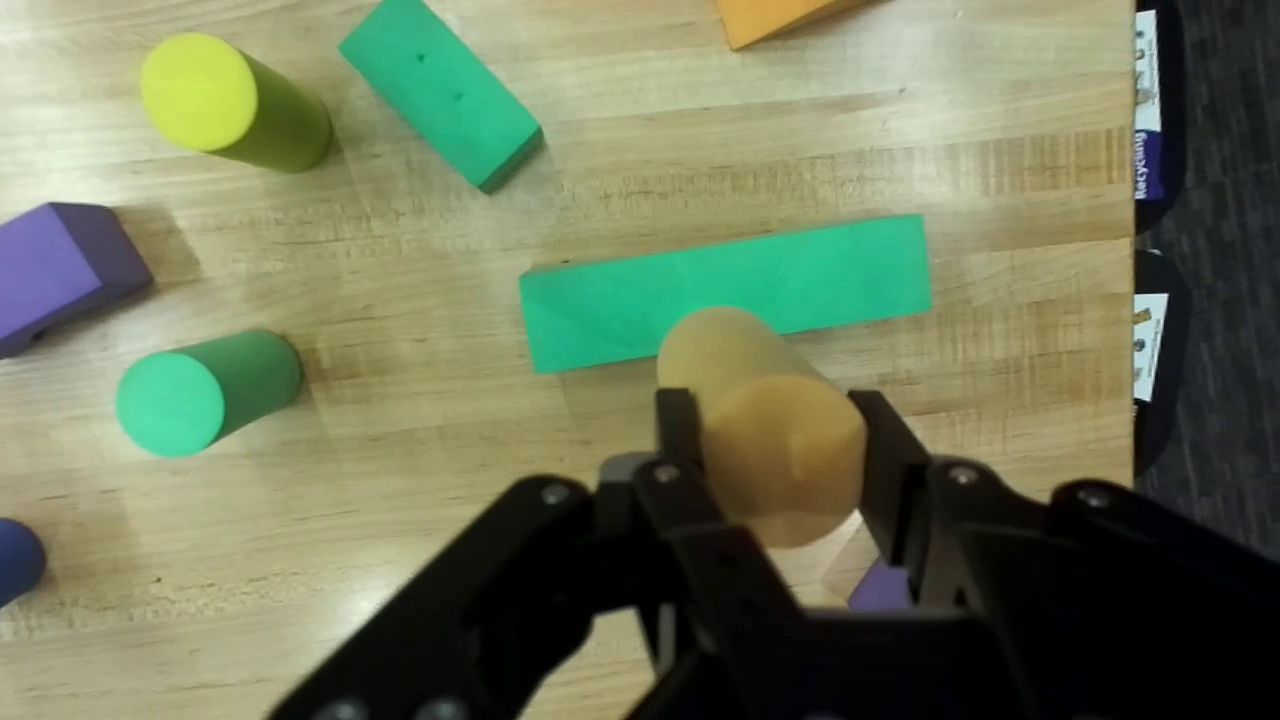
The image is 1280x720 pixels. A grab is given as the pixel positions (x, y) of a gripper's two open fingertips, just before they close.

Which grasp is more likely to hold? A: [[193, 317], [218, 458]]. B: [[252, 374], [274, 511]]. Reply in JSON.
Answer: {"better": "A", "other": "finger_hits_object"}

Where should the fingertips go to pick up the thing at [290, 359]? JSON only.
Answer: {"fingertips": [[177, 318], [243, 459]]}

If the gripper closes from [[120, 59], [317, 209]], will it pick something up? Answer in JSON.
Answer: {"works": true}

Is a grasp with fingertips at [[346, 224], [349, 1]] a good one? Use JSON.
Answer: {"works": false, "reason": "misses"}

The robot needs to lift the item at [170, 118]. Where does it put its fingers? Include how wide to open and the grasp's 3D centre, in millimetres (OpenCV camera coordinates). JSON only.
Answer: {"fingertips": [[215, 186], [267, 33]], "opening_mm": 60, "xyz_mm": [-150, -94, 276]}

